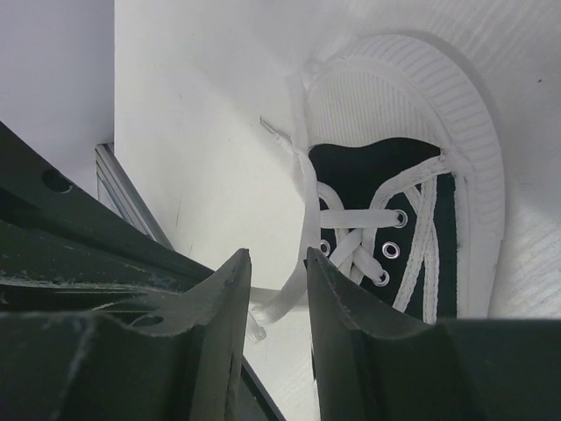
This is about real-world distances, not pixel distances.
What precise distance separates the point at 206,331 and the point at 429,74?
13.5 centimetres

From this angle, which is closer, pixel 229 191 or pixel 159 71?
pixel 229 191

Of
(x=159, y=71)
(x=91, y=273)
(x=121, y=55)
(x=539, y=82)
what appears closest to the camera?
(x=91, y=273)

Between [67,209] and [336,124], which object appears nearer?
[67,209]

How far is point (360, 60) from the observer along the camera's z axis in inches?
6.04

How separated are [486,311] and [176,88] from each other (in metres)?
0.336

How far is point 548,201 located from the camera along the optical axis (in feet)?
0.481

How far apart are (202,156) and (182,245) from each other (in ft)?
0.512

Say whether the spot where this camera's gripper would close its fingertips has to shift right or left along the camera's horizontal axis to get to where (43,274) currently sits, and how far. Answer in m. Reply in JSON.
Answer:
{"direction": "left", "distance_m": 0.072}

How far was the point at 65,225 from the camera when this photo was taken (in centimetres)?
11.4

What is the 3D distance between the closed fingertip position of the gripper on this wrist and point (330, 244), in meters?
0.039

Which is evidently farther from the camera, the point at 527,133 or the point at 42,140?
the point at 42,140

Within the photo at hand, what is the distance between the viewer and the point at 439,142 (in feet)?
0.456

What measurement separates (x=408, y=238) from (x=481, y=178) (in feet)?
0.127

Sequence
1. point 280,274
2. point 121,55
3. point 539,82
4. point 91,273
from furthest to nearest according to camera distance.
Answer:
1. point 121,55
2. point 280,274
3. point 539,82
4. point 91,273

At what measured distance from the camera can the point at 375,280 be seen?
0.162m

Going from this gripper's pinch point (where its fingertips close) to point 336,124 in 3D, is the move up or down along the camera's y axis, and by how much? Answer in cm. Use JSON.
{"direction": "up", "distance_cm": 6.3}

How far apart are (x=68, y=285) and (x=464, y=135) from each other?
0.512 feet

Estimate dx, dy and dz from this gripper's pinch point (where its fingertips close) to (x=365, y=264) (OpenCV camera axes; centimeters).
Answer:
(4.2, 0.6, 1.5)

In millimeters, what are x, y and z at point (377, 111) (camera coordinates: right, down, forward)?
(43, -46, 152)

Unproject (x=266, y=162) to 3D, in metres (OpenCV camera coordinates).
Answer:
(-0.013, -0.043, 0.281)

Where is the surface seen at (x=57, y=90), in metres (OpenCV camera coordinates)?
(-0.346, -0.192, 0.522)

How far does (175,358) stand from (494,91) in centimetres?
16.7

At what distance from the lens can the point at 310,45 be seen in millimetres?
215

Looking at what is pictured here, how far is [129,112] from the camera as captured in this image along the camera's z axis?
476mm

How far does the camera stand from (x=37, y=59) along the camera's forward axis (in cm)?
47.4

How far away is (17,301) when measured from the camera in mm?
125
